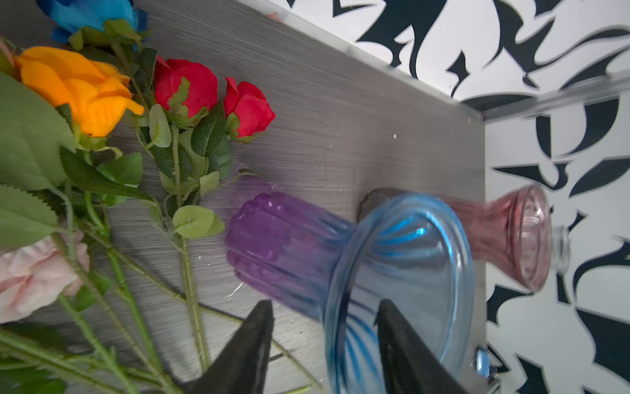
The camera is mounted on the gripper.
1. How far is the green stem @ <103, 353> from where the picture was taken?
Roughly 193 millimeters.
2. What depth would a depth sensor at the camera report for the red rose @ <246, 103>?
Depth: 221 millimeters.
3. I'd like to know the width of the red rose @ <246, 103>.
Around 44 millimeters across.
